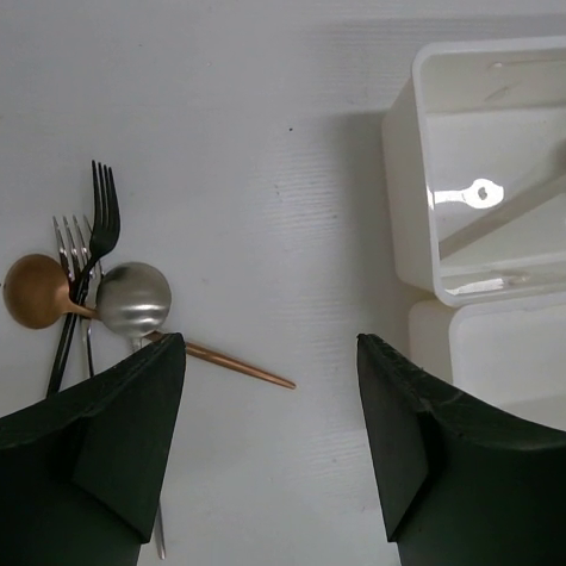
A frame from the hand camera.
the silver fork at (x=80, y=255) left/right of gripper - Left.
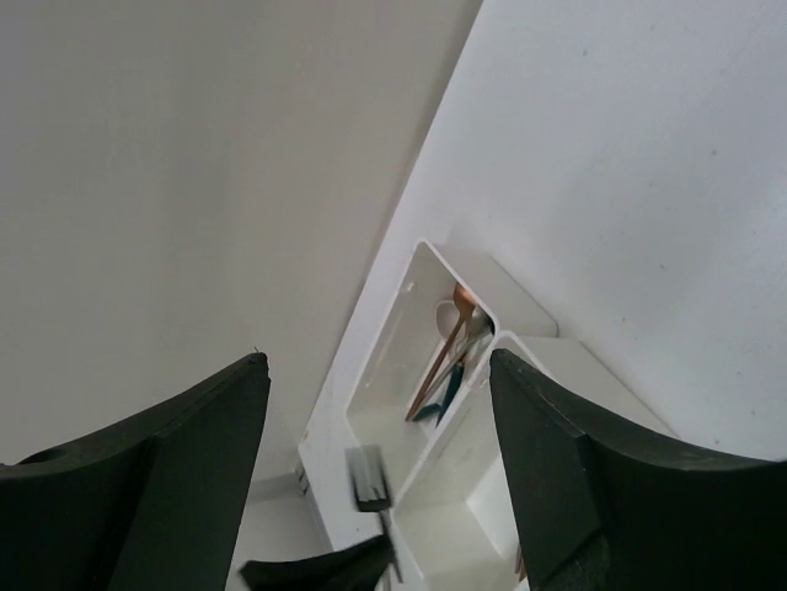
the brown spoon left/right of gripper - Right.
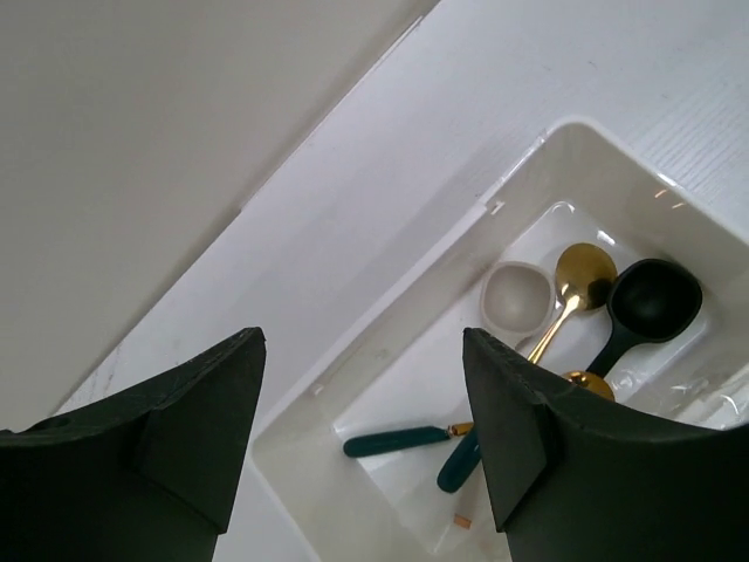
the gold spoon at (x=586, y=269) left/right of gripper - Right.
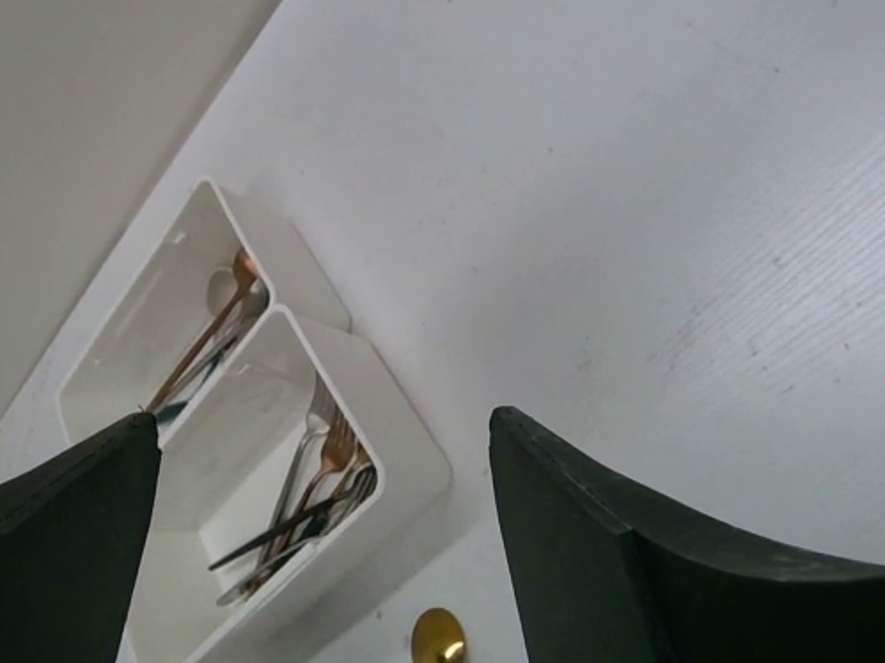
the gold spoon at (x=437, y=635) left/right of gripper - Right.
